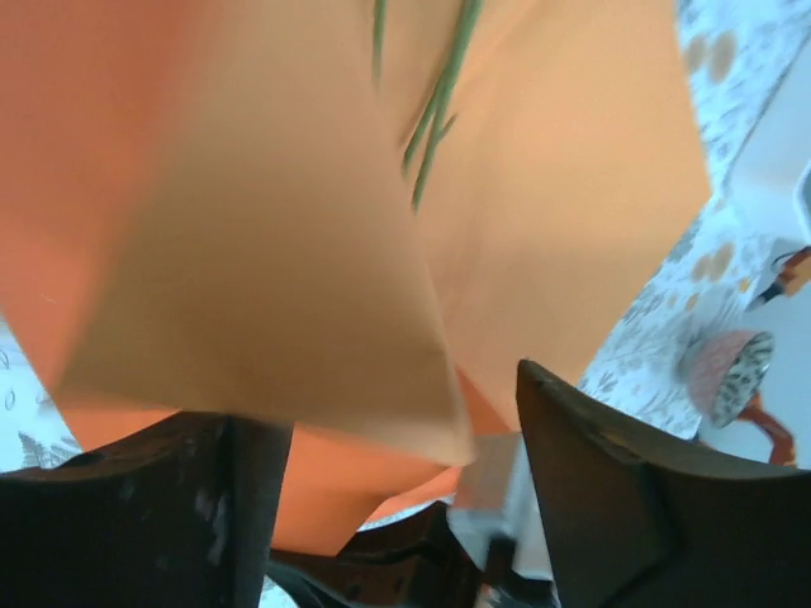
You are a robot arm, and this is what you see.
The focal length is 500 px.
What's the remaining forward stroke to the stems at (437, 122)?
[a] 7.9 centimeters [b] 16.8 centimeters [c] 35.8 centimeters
[b] 16.8 centimeters

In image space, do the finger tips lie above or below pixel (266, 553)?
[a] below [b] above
[b] above

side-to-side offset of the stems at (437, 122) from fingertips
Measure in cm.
right: 1.7 centimeters

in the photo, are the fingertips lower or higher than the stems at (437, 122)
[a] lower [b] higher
[a] lower

